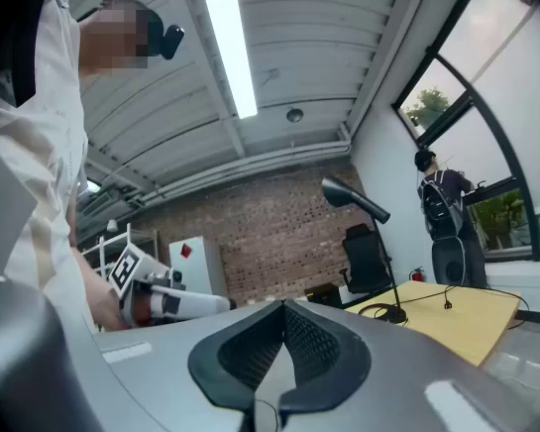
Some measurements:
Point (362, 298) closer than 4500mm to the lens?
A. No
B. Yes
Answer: B
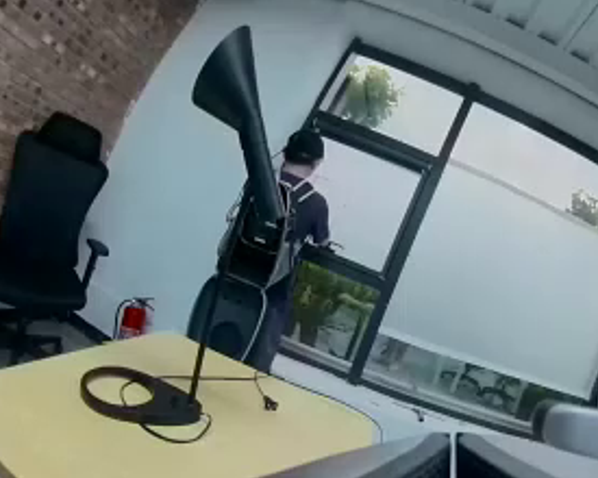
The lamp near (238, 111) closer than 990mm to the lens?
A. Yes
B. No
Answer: A
